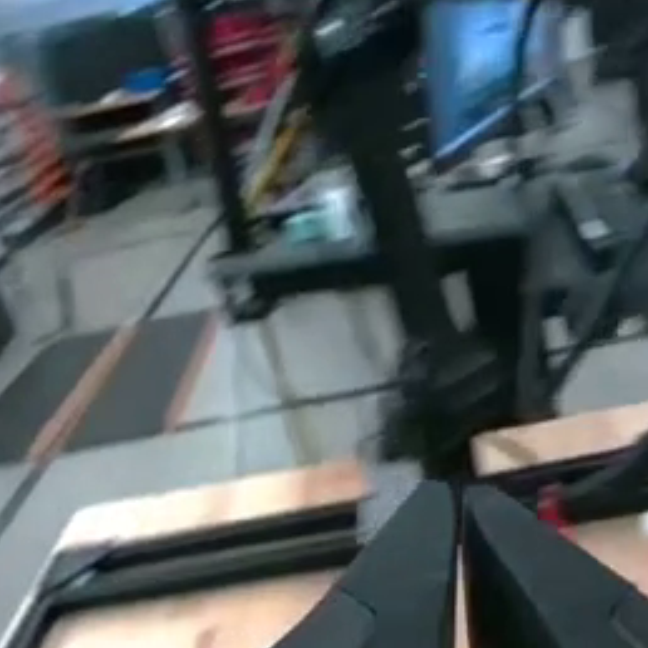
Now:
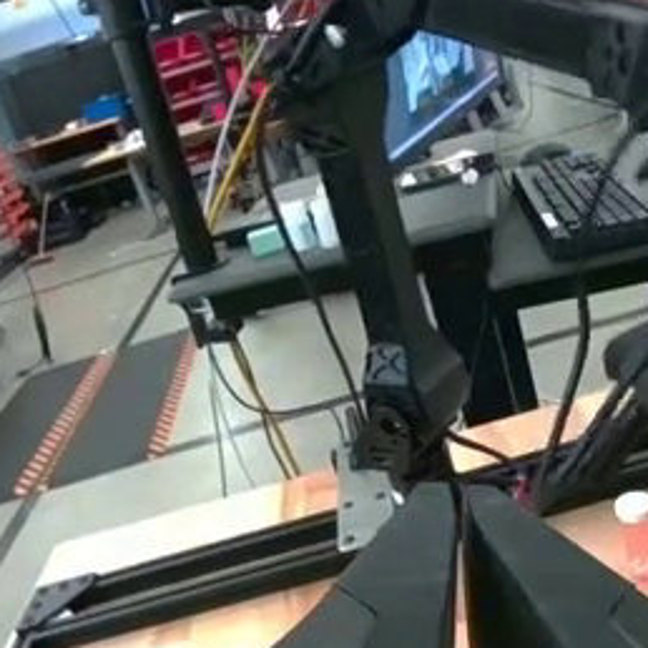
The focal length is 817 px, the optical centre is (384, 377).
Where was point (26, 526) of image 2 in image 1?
[36, 489]
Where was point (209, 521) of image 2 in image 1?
[227, 499]
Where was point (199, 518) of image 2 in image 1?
[217, 496]
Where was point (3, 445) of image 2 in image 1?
[21, 407]
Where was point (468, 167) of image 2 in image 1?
[512, 170]
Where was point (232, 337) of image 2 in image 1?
[260, 320]
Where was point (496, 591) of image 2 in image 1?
on the gripper
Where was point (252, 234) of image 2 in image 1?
[290, 220]
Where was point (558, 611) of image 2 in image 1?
on the gripper
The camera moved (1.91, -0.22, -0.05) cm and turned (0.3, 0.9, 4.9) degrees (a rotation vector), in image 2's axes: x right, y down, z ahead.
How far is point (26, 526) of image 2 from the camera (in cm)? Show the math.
Match in image 1: (36, 489)
Lens distortion: small
With the camera's turn undone = (36, 489) rotated by (-0.3, -0.9, -4.9) degrees = (32, 524)
Parallax in x = 32 - 26 = 6 px, too small to triangulate
Estimated depth ~ 280.1 cm
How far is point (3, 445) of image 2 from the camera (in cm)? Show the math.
Match in image 1: (21, 407)
Lens distortion: small
With the camera's turn undone = (21, 407) rotated by (-0.3, -0.9, -4.9) degrees = (10, 443)
Parallax in x = 10 - 3 = 7 px, too small to triangulate
Estimated depth ~ 352.2 cm
